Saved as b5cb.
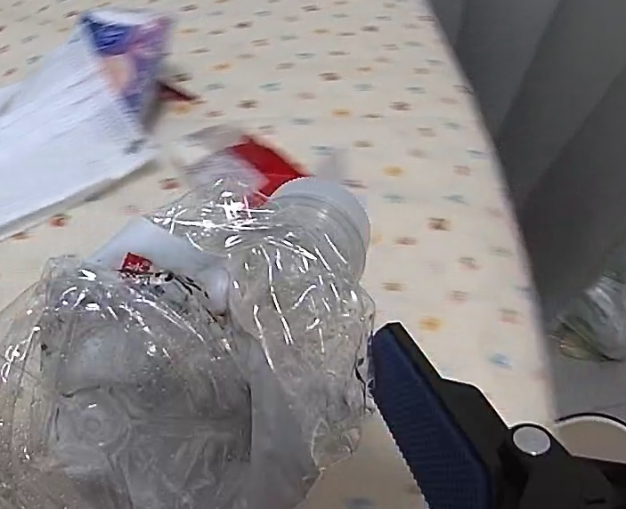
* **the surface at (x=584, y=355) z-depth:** 105.3 centimetres
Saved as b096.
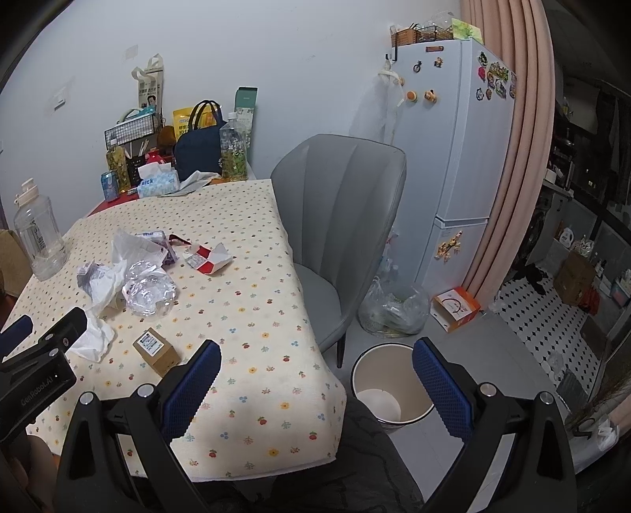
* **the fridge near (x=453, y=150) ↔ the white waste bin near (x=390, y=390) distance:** 94.6 centimetres
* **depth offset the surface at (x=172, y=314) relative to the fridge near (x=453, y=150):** -50.9 centimetres
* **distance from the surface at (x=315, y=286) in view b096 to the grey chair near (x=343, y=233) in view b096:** 19.6 centimetres
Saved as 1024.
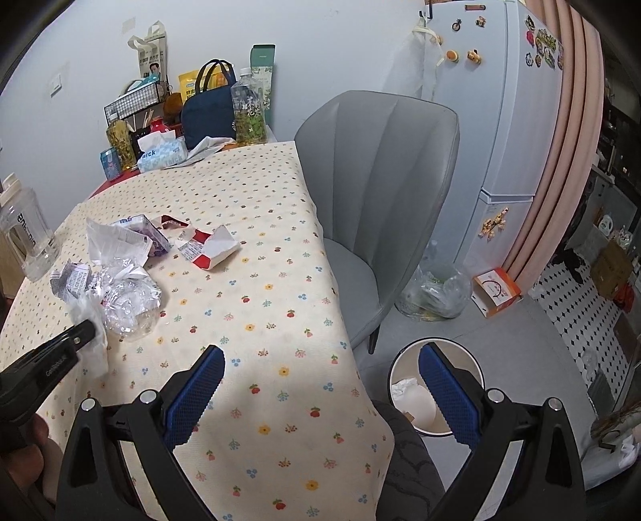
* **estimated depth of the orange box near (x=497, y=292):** 102.1 centimetres
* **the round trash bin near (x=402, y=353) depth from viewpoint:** 51.8 centimetres
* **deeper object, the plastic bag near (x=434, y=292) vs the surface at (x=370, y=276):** The plastic bag near (x=434, y=292)
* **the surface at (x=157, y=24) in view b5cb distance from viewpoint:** 24.9 centimetres
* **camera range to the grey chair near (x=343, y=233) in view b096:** 71.5 centimetres
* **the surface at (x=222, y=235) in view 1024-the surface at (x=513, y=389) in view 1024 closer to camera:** The surface at (x=222, y=235) in view 1024
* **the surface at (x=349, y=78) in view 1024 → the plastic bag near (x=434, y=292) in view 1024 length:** 100.2 centimetres
